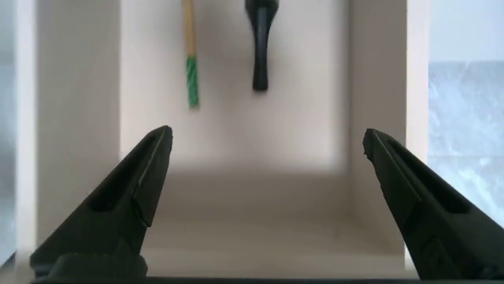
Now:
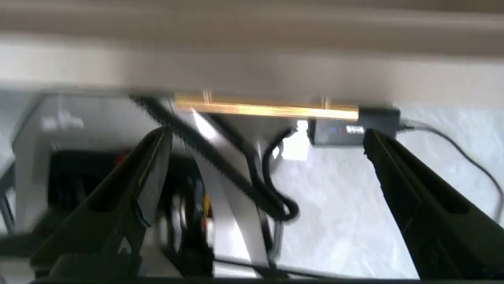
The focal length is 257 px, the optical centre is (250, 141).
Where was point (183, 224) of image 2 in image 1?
out of view
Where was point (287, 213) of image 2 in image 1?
out of view
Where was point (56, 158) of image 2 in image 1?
out of view
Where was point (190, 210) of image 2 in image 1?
out of view
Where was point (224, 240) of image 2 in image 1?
out of view
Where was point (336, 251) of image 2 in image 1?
out of view
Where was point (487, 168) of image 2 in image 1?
out of view
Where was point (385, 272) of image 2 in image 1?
out of view
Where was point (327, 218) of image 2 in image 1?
out of view
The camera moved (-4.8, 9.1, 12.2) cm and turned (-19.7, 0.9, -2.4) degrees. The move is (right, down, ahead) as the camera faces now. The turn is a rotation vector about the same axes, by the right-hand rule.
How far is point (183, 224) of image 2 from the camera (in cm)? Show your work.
Match in image 1: out of view, so can't triangulate
Estimated depth: about 58.2 cm
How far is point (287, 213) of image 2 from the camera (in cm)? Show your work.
Match in image 1: out of view, so can't triangulate
Estimated depth: about 51.4 cm
